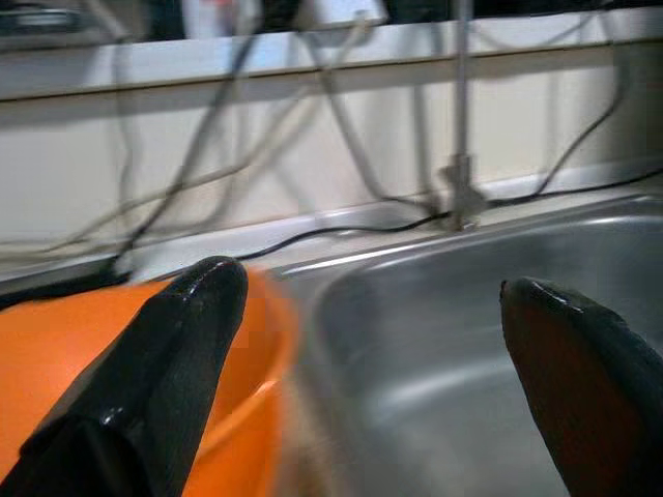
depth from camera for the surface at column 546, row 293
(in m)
0.085 m
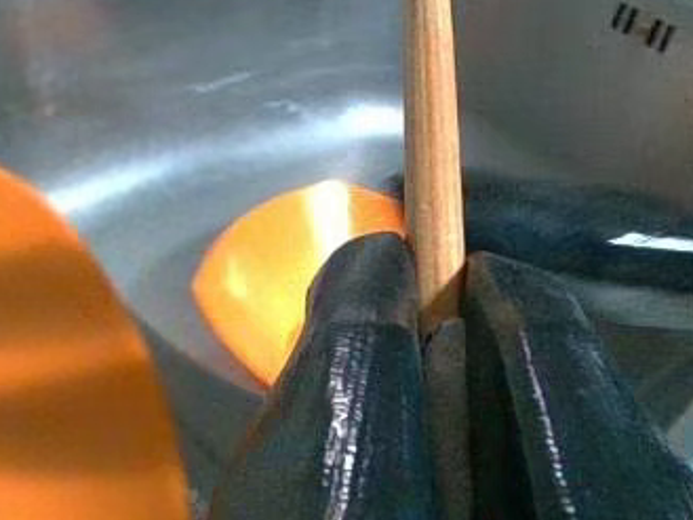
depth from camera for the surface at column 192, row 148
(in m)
0.574 m
